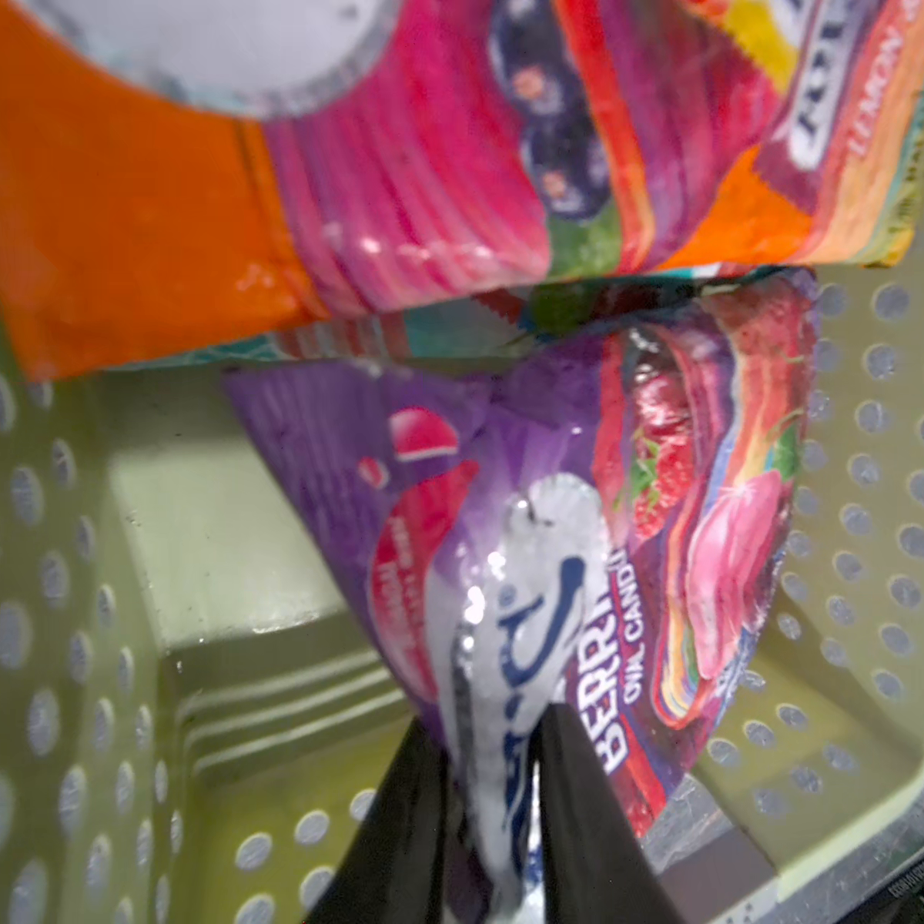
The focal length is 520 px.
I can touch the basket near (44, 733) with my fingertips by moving 62 mm to the left, 22 mm up and 15 mm back.
